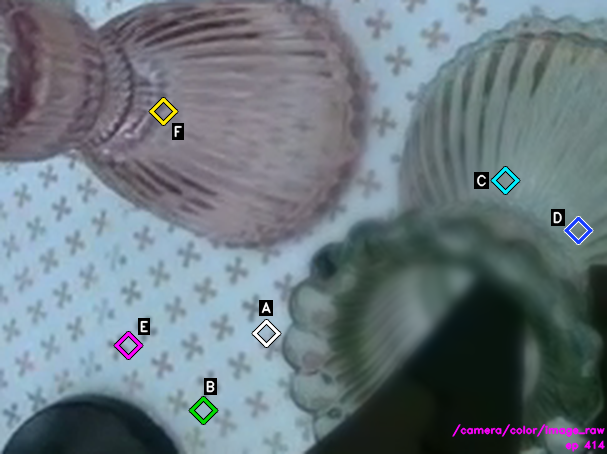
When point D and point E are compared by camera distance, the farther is point E.
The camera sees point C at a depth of 0.132 meters.
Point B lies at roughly 0.234 meters from the camera.
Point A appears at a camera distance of 0.223 meters.
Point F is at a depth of 0.178 meters.
